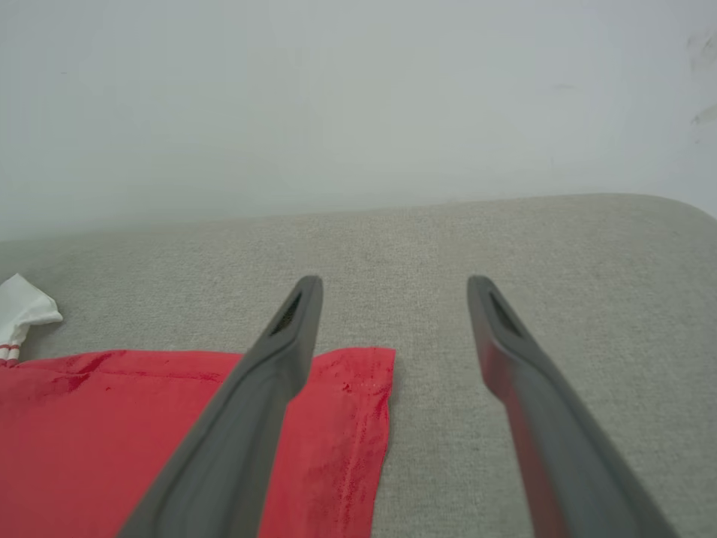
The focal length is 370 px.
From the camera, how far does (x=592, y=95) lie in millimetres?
446

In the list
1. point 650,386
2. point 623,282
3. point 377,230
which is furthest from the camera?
point 377,230

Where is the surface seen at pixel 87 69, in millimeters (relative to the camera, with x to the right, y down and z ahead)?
(-361, -266, 501)

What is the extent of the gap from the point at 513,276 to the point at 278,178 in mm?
405

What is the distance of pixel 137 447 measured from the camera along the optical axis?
8.46 inches

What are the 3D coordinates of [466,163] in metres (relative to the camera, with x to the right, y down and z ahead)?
(0.157, -0.154, 0.522)

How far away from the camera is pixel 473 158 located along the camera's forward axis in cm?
51.8

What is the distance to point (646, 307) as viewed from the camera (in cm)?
23.8

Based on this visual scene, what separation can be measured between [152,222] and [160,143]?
0.15 meters

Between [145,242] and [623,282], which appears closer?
[623,282]

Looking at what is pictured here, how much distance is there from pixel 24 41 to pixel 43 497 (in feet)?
1.89

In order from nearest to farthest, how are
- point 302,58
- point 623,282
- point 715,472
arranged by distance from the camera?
point 715,472 → point 623,282 → point 302,58

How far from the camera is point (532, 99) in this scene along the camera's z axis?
459 mm

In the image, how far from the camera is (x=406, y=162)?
0.53 metres

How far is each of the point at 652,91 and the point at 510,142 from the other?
7.36 inches

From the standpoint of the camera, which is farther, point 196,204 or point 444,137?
point 196,204

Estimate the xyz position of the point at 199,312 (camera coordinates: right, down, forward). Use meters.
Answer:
(-0.125, 0.035, 0.300)

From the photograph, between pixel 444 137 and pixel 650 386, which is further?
pixel 444 137

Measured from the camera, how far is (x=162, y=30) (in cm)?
46.1

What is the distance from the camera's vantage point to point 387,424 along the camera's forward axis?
201mm

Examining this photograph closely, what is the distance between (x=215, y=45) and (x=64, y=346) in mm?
382

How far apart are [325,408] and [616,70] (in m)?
0.52

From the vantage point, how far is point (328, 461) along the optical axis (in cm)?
18.7
